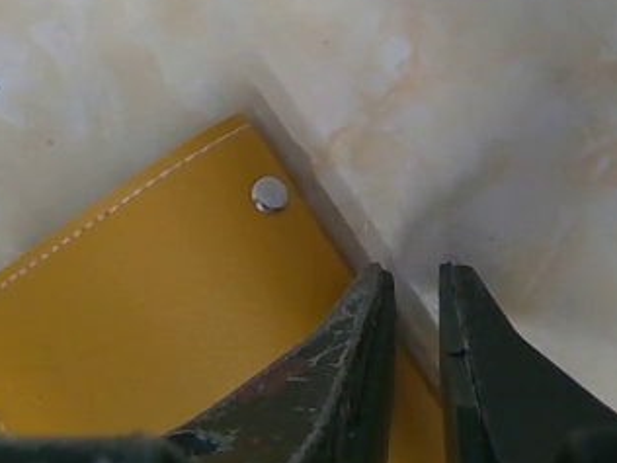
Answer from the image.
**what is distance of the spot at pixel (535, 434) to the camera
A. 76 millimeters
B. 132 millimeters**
A

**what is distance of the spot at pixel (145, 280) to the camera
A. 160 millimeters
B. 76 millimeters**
A

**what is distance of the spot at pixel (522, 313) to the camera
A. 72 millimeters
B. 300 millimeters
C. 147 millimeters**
C

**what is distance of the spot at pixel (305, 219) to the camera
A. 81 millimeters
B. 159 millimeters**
B

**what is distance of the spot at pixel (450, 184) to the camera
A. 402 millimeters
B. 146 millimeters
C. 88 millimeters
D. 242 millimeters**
B

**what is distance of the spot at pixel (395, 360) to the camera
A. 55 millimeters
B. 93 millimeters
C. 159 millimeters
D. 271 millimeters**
C

